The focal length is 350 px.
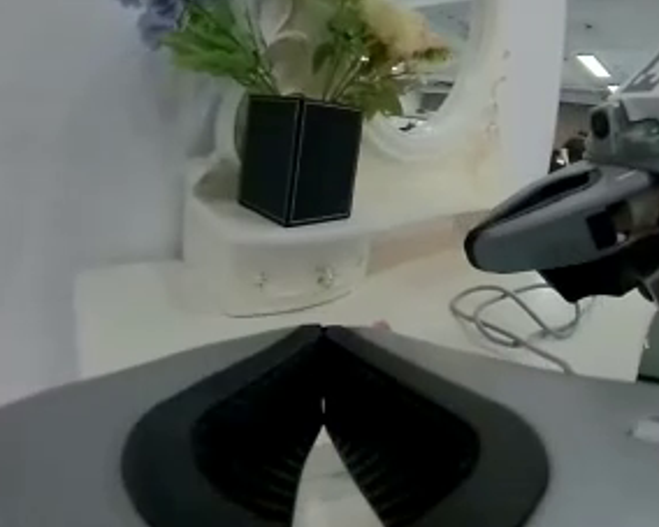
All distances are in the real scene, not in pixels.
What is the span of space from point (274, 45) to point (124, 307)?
333 mm

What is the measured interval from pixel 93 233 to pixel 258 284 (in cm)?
21.6

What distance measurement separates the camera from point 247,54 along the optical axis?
0.267m

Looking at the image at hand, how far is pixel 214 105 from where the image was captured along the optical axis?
0.381 meters

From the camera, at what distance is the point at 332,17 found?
316 mm

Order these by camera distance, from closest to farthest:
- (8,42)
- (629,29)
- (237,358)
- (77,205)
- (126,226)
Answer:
1. (237,358)
2. (8,42)
3. (77,205)
4. (126,226)
5. (629,29)

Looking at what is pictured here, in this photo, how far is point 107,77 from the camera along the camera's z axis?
0.305 metres

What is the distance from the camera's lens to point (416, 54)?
34.8 centimetres

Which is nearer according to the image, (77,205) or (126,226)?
(77,205)

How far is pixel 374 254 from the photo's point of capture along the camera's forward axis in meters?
0.483

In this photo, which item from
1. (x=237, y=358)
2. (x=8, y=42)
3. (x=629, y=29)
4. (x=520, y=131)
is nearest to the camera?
(x=237, y=358)

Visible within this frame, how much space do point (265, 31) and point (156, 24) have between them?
0.489 ft

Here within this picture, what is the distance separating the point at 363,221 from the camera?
388 millimetres

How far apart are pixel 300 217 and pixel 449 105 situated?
0.519 metres

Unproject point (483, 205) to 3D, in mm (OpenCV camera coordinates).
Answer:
(280, -95, 601)

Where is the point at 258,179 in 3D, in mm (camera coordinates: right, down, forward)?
(-70, -80, 332)

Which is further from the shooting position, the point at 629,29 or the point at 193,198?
the point at 629,29

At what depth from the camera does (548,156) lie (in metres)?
1.157

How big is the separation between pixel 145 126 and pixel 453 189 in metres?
0.591

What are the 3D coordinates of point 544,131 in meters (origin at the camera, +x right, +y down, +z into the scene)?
(0.757, -0.421, 1.044)

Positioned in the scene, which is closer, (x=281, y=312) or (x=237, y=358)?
(x=237, y=358)

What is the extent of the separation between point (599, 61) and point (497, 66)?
4431 millimetres

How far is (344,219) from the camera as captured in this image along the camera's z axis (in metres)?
0.373
